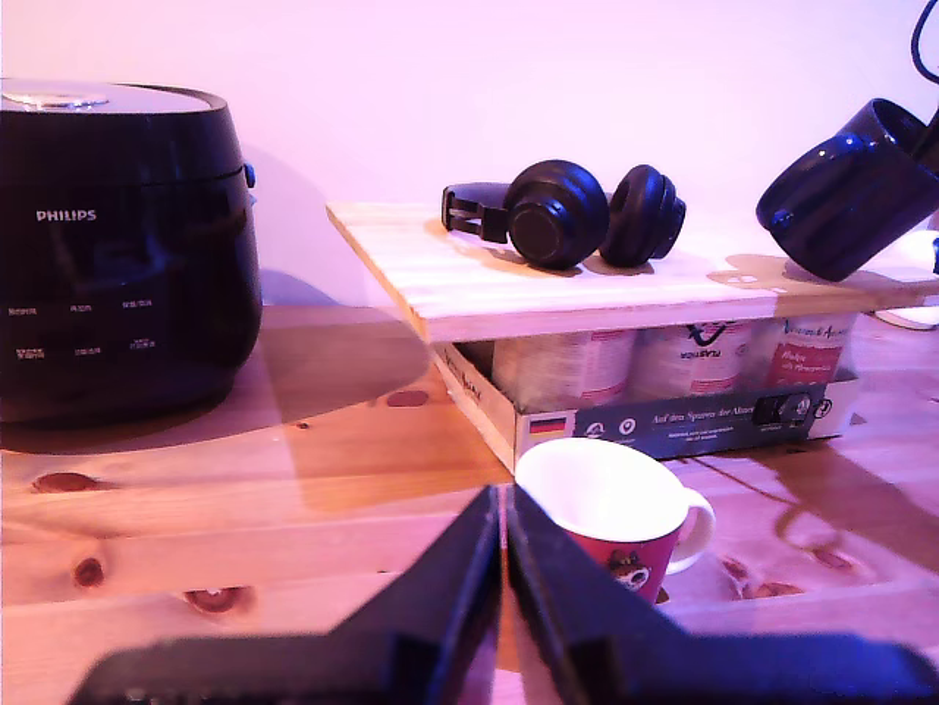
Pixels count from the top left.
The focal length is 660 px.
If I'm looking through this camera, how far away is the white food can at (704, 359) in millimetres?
486

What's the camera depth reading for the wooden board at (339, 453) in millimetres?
485

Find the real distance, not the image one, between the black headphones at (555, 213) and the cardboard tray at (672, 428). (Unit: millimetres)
187

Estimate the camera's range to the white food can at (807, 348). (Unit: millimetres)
523

